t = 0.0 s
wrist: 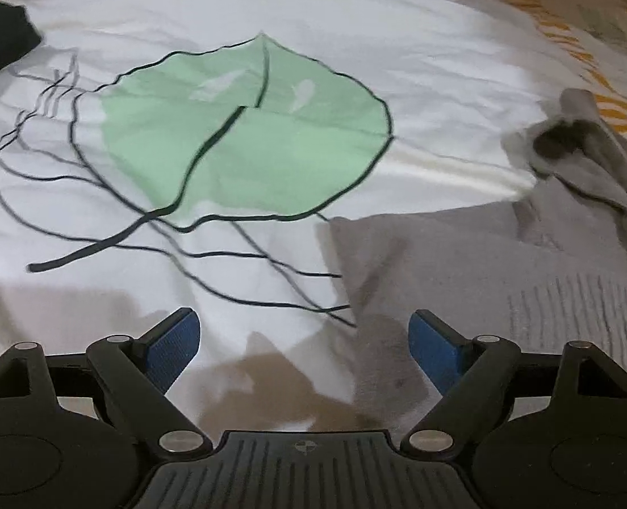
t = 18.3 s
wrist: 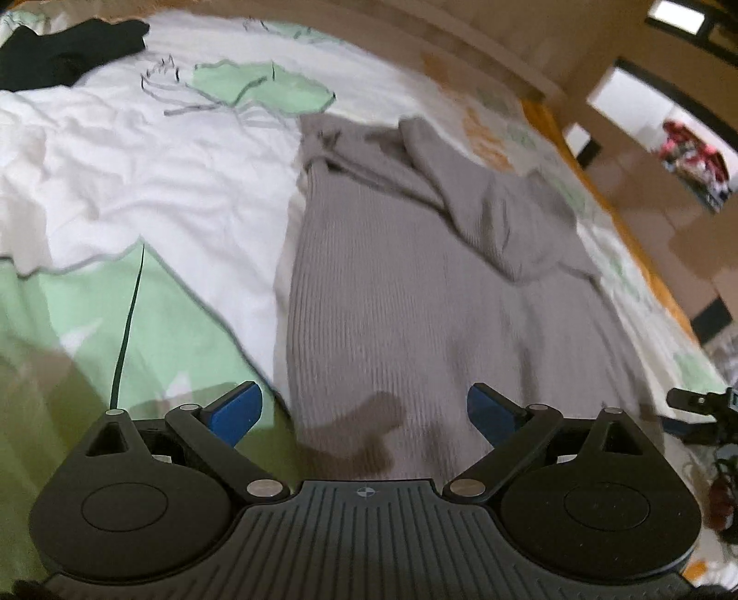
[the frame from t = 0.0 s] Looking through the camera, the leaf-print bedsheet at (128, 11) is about 0.367 metres away.
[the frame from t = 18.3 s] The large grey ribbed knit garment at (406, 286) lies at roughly 0.235 metres from the camera.
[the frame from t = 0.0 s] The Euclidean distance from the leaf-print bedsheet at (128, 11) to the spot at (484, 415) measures 0.473 metres.
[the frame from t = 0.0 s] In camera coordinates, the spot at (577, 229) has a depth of 0.240 metres.
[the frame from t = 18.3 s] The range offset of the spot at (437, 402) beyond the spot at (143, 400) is 0.058 metres.
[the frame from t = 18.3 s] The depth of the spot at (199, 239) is 0.195 metres.
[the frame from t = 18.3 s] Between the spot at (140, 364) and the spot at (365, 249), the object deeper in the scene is the spot at (365, 249).
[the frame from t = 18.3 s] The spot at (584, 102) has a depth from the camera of 0.958 metres.
